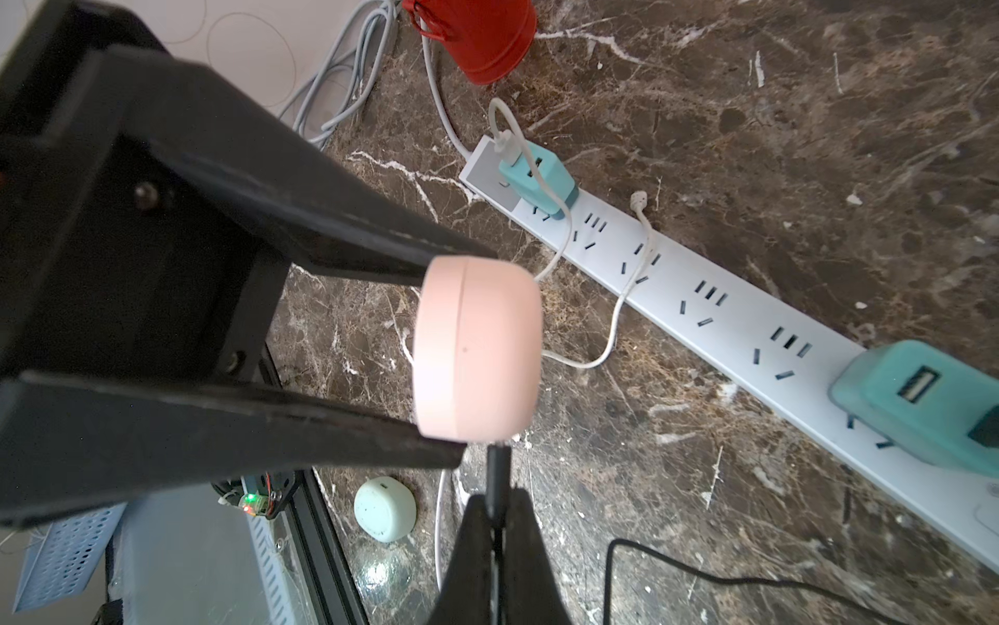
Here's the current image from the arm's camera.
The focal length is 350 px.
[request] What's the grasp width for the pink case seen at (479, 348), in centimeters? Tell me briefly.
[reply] The physical width of the pink case seen at (479, 348) comes out to 2.6 centimeters.
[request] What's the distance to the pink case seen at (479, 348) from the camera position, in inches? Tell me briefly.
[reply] The pink case seen at (479, 348) sits 2.7 inches from the camera.
